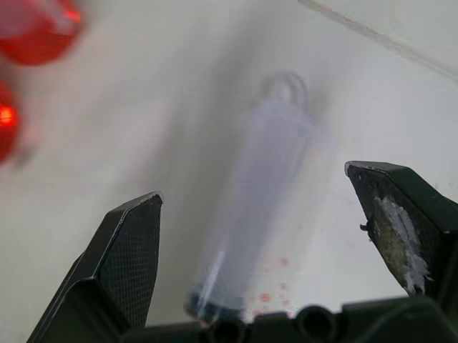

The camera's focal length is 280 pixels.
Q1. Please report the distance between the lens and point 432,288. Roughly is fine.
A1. 6 centimetres

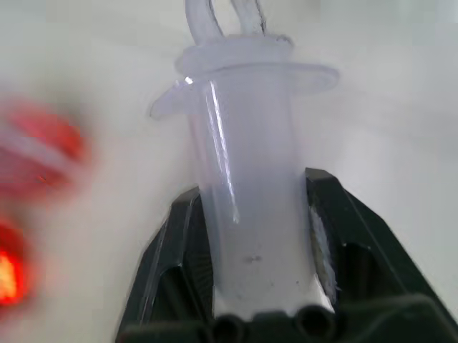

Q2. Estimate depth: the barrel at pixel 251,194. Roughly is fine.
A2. 8 centimetres

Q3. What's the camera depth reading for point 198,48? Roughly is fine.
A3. 8 centimetres

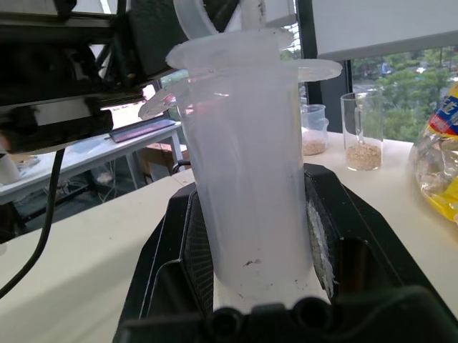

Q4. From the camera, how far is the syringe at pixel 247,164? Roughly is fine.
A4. 7 centimetres

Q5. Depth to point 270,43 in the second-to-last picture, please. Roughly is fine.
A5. 8 centimetres

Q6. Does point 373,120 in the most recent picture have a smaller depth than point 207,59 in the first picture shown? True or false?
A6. false

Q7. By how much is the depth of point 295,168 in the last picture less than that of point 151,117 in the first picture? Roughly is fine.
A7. 11 centimetres

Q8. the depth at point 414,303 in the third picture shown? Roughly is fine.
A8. 6 centimetres

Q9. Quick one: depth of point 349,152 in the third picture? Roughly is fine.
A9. 48 centimetres

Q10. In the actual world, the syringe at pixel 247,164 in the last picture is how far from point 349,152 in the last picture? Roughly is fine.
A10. 46 centimetres

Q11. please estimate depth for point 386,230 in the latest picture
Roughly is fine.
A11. 7 centimetres

